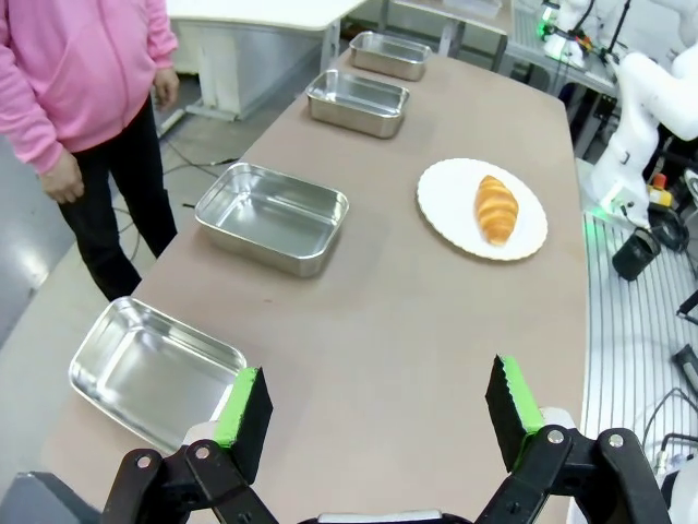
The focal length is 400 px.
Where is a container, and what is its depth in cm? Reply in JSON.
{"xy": [277, 218], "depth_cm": 56.1}
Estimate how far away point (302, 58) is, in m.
2.529
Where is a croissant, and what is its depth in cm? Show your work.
Position in the image: (495, 202)
Opposite edges: (475, 206), (516, 216)
Size in pixels = √((516 − 475)² + (216 − 206)²) = 42 px
Real size ≈ 6.5 cm
Depth = focal length × real size ÷ size in pixels = 400 × 6.5 ÷ 42 = 61.9 cm
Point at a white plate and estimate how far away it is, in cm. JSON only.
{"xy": [447, 190], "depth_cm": 62.8}
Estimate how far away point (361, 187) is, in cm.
61.8
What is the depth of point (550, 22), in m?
1.424
